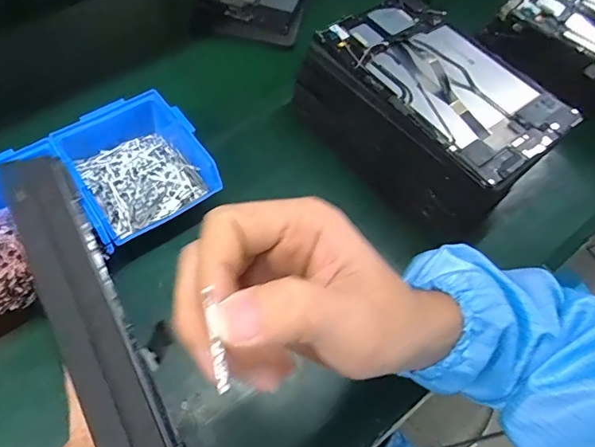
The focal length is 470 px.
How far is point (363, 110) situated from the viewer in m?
0.490

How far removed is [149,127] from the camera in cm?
52.7

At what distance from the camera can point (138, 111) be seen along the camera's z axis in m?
0.500

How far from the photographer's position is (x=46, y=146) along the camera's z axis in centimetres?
43.2

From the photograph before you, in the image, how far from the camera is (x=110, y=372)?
0.164 metres

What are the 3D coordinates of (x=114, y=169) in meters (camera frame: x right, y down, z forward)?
(-0.196, -0.058, 0.483)

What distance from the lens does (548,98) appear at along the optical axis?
0.478 metres

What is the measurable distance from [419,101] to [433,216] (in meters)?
0.117

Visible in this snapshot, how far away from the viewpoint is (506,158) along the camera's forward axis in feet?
1.427

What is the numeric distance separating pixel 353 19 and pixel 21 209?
439 mm

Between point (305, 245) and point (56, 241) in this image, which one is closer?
point (56, 241)

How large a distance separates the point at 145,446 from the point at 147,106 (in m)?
0.414

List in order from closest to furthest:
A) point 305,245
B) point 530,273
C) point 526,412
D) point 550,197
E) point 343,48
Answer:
1. point 305,245
2. point 526,412
3. point 530,273
4. point 343,48
5. point 550,197

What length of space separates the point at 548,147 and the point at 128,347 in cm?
41.6

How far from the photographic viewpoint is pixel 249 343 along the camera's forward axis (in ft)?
0.532

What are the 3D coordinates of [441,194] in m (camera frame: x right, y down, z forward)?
(0.139, -0.028, 0.470)

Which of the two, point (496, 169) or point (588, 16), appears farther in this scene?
point (588, 16)

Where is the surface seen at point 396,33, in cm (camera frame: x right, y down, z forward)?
(10.6, -20.7, 51.8)

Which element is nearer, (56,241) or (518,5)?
(56,241)

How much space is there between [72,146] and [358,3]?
1.617ft

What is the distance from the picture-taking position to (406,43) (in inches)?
19.94

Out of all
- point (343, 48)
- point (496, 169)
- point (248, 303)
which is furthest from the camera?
point (343, 48)

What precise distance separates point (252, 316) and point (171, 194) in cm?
33.6
